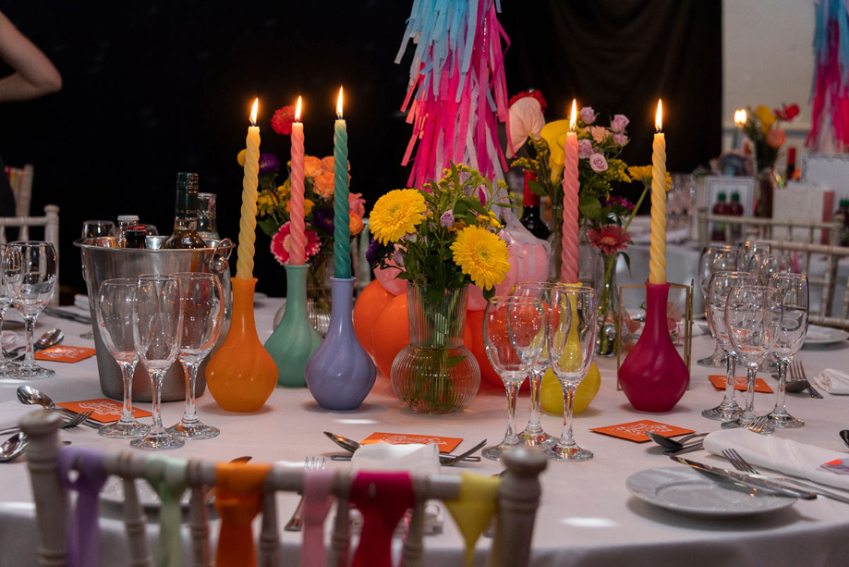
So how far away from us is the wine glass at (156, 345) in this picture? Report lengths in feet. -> 5
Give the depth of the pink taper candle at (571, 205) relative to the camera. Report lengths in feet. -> 5
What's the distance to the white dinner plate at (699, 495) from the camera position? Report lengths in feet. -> 4
